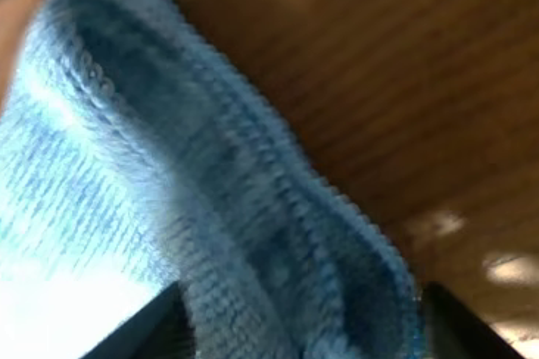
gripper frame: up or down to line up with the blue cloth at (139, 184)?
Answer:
Up.
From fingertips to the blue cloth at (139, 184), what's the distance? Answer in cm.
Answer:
4.2 cm.
